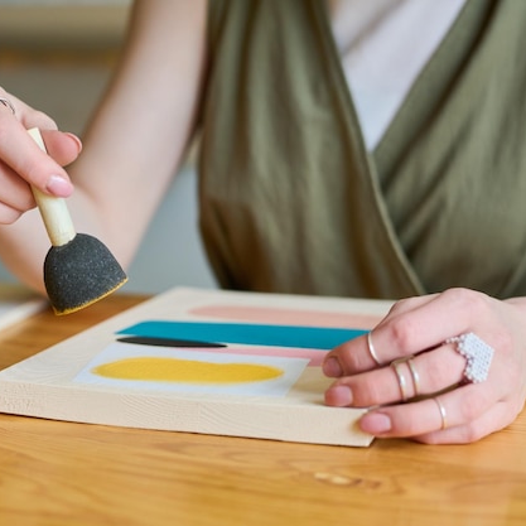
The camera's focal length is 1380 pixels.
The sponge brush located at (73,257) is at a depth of 29 inches.
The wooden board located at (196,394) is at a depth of 28 inches.
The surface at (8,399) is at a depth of 29 inches.
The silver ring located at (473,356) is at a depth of 27 inches.
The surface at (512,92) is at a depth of 40 inches.
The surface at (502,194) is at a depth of 40 inches.
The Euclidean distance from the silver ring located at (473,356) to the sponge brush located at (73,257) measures 8 inches.
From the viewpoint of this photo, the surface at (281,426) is 27 inches away.
